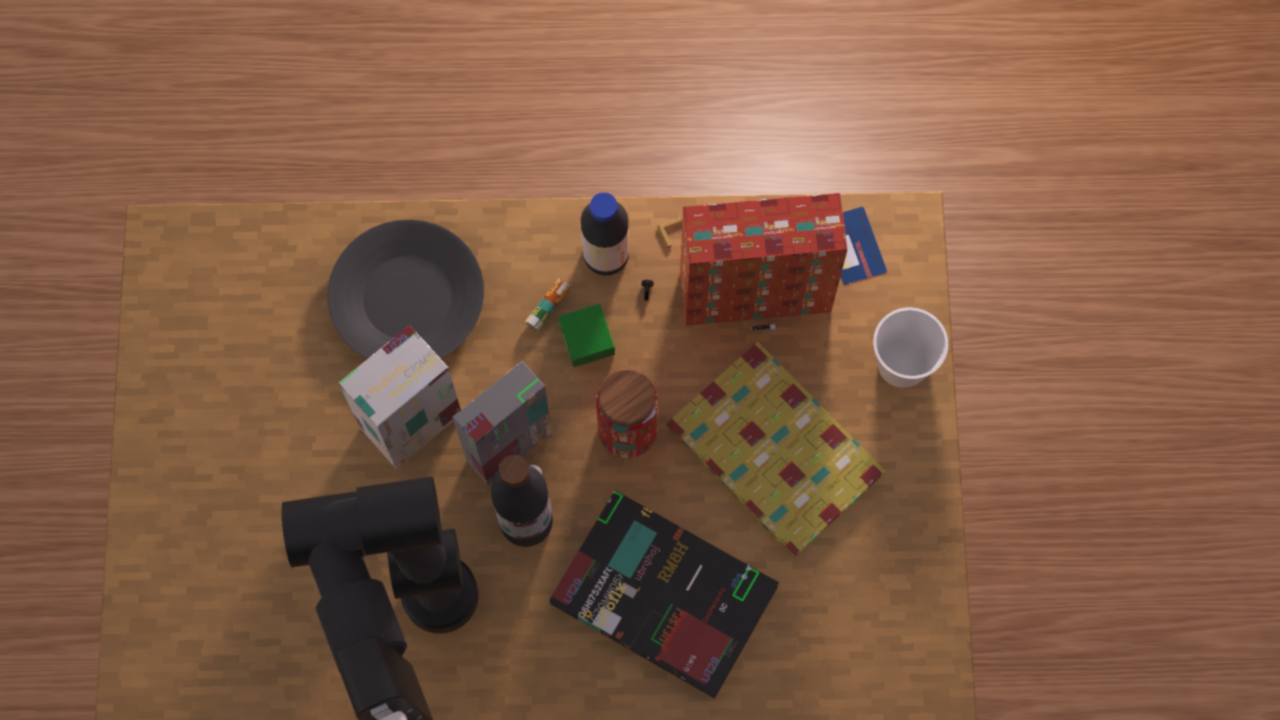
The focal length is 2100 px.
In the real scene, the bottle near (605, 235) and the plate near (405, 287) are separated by 0.26 meters, point to point.
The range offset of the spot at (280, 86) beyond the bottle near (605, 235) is 1.06 meters.
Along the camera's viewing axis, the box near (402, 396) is 2.20 meters out.
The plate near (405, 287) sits 2.42 meters from the camera.
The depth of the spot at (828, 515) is 2.33 meters.
